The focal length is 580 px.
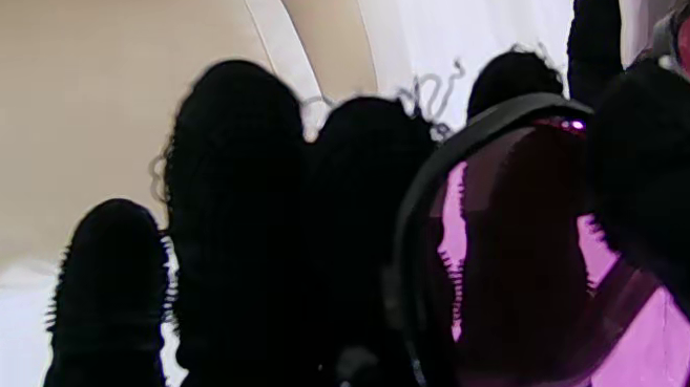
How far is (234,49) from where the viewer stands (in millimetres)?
470

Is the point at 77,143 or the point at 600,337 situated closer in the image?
the point at 600,337

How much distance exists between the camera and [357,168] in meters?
0.090

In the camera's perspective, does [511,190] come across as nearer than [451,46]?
Yes

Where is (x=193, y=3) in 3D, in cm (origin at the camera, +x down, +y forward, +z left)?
(-14.9, 45.7, 11.6)

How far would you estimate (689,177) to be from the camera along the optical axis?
6.7 centimetres

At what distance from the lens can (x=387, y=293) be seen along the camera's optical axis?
8.7cm

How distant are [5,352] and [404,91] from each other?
15.07 inches

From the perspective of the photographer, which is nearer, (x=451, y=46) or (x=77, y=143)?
(x=77, y=143)

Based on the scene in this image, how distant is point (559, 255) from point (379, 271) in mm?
29

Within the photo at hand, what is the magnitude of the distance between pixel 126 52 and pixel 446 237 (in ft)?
1.300

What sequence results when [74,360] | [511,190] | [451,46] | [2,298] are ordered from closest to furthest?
[511,190]
[74,360]
[2,298]
[451,46]

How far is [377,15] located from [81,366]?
48.8 centimetres

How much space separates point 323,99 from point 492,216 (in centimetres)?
43.5

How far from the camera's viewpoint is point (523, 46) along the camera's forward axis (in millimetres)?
686

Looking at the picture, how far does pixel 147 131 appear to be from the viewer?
0.434m

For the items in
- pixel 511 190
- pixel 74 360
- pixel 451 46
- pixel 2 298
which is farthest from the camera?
pixel 451 46

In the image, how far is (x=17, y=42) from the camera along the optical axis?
0.393m

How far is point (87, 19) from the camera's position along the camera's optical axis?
0.416 m

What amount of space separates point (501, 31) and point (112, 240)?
616 mm

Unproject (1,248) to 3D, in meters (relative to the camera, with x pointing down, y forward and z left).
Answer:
(0.033, 0.385, 0.210)

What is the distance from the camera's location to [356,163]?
0.297 feet

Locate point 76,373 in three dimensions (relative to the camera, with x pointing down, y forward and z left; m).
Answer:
(0.036, 0.123, 0.053)
